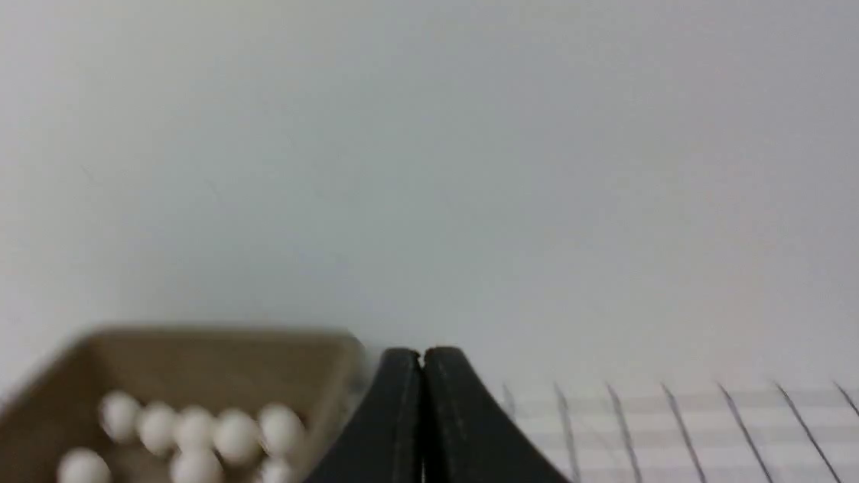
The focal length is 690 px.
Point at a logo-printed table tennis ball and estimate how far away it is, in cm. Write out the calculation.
Position in the image: (236, 428)
Edge pixels: (213, 437), (259, 437)
Apparent size = 259 - 213 = 46 px
Actual size ≈ 4.1 cm
Depth = focal length · actual size / apparent size = 690 · 4.1 / 46 = 61.5 cm
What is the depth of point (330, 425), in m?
0.55
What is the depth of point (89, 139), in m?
0.65
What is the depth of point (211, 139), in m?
0.62
